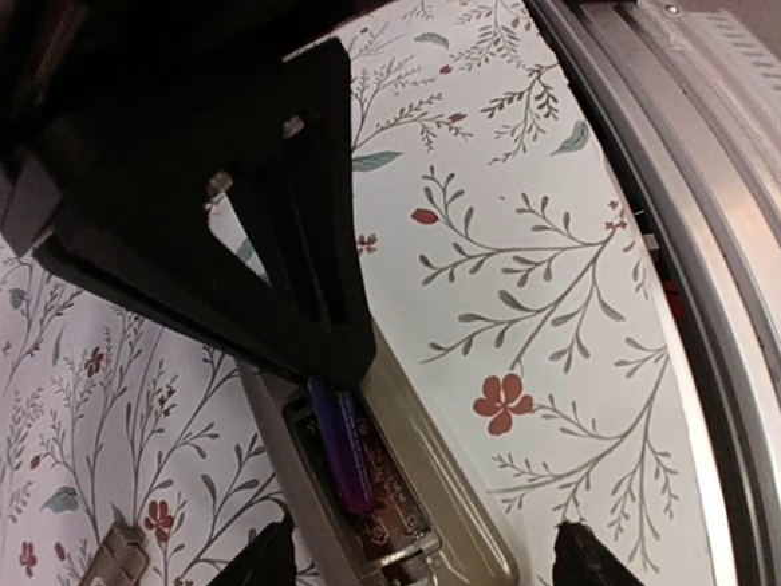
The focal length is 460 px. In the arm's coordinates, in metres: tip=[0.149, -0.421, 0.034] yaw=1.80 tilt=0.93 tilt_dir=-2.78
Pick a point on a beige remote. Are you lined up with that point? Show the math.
Beige remote: pixel (448, 490)
Going straight down, the gripper lands at: (432, 545)
Error right in the picture ~ 0.003 m
Error up in the picture ~ 0.015 m
Picture right, in the arm's axes = (cos(yaw), sin(yaw)) = (cos(1.80), sin(1.80)) = (-0.227, 0.974)
Picture up, in the arm's axes = (-sin(yaw), cos(yaw)) = (-0.974, -0.227)
Move = error right * picture right + error up * picture up = 0.003 * (-0.227, 0.974) + 0.015 * (-0.974, -0.227) = (-0.015, 0.000) m
Goal = tip + move = (0.149, -0.421) + (-0.015, 0.000) = (0.134, -0.421) m
Length of the move = sqrt((-0.015)**2 + 0.000**2) = 0.015 m
Lined up (within 0.02 m)? 0.015 < 0.02, so yes
